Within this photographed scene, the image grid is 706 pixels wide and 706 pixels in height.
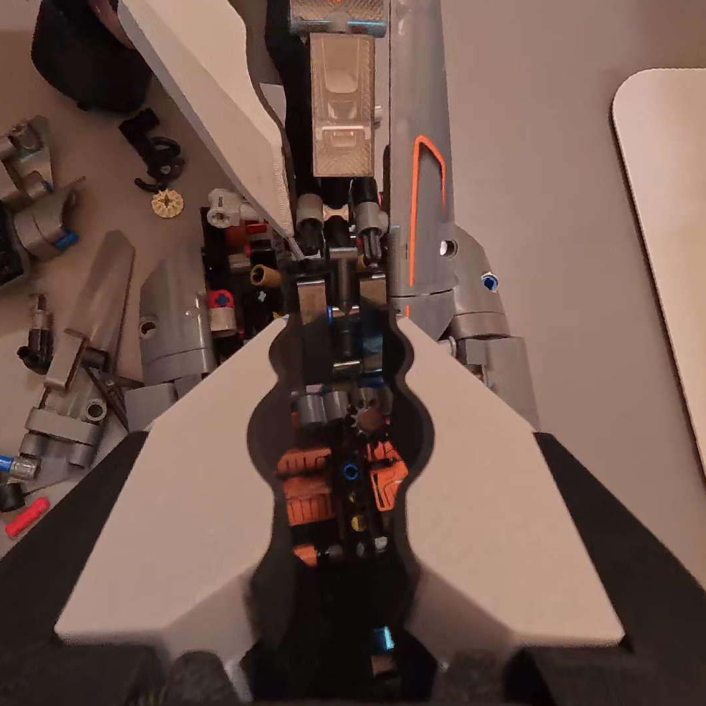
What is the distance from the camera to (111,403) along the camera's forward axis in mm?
194

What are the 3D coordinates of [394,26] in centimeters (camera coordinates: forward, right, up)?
(13.6, 1.0, 7.9)

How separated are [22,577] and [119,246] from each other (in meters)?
0.177

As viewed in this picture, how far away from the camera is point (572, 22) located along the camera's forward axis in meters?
0.285

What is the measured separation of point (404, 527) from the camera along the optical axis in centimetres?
7.5

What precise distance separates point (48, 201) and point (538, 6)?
0.839ft

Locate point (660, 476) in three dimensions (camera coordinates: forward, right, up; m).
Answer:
(0.215, 0.123, -0.051)

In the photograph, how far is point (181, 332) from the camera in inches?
6.22

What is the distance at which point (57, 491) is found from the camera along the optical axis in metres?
0.188

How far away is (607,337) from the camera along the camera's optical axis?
0.232 metres

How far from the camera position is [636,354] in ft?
0.757

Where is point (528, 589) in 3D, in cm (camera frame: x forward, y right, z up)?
(6.7, 2.2, -3.1)

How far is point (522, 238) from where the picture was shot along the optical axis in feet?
0.795

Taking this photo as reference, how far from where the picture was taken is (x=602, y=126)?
0.876ft
